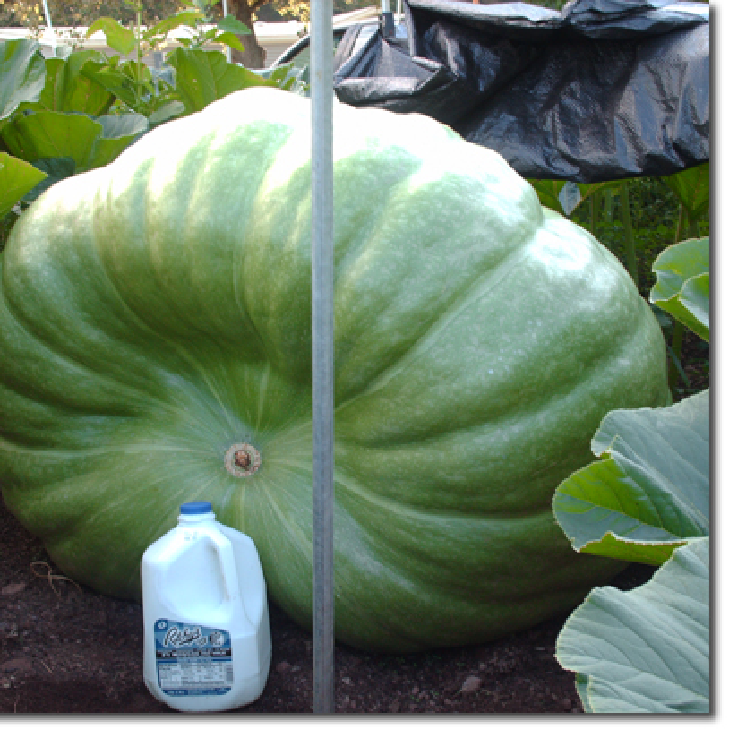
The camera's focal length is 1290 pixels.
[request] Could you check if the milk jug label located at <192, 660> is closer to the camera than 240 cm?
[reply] Yes.
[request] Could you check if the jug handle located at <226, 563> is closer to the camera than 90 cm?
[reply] No.
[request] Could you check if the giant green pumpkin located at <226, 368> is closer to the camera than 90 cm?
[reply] No.
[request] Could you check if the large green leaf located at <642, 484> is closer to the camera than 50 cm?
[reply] No.
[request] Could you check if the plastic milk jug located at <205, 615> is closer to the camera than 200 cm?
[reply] Yes.
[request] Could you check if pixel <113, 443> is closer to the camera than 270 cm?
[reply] Yes.
